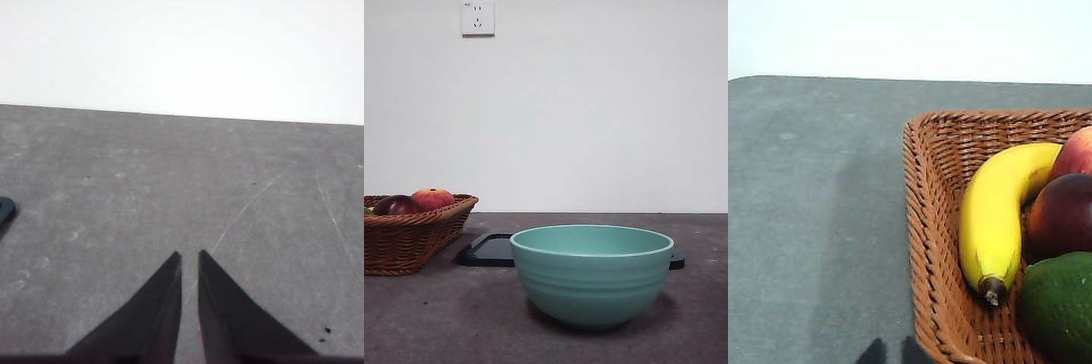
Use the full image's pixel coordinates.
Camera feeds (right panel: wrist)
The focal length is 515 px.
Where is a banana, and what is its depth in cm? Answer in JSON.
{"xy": [994, 217], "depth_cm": 30.9}
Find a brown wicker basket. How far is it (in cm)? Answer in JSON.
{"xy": [923, 251], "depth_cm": 25.8}
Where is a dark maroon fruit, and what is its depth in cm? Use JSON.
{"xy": [1082, 215], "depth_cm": 29.0}
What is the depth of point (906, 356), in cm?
11.0
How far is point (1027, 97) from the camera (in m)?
0.654
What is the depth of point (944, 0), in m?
0.656
